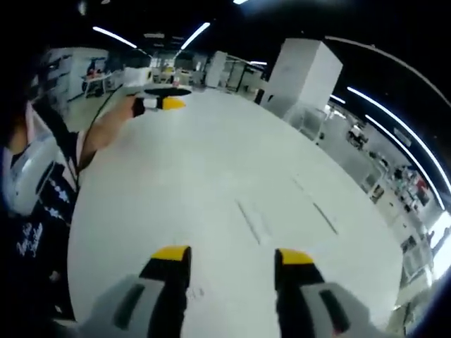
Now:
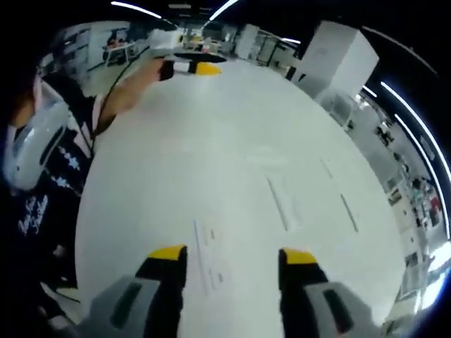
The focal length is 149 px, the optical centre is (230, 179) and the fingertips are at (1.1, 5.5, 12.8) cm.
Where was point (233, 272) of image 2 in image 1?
[213, 286]
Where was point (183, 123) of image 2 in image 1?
[156, 157]
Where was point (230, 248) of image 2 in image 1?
[207, 265]
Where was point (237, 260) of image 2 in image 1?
[216, 275]
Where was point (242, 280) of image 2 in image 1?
[222, 292]
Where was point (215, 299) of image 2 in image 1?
[200, 309]
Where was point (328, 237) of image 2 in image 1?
[304, 244]
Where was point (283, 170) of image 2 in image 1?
[252, 191]
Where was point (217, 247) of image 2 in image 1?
[195, 264]
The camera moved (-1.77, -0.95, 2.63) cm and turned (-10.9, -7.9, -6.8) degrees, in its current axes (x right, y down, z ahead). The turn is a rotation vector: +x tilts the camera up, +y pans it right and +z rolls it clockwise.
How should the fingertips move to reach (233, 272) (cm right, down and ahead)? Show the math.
In image 1: (213, 286)
Lens distortion: too large to triangulate
Depth by eye ≈ 16.1 cm
Right of the camera ≈ 0.3 cm
Down from the camera ≈ 11.7 cm
Offset = (right, down, depth) - fingertips = (0.3, 11.7, 16.1) - (1.1, 5.5, 12.8) = (-0.8, 6.2, 3.3) cm
Between the fingers? no
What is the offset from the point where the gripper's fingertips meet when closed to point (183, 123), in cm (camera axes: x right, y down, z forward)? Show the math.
In image 1: (156, 157)
Lens distortion: small
With the camera's turn undone = (156, 157) rotated by (10.9, 7.9, 6.8) degrees = (182, 121)
Parallax in y = 121 - 123 = -2 px, too small to triangulate
Depth by eye ≈ 29.4 cm
Right of the camera ≈ -10.2 cm
Down from the camera ≈ -12.1 cm
Offset = (right, down, depth) - fingertips = (-10.2, -12.1, 29.4) - (1.1, 5.5, 12.8) = (-11.3, -17.6, 16.6) cm
Between the fingers? no
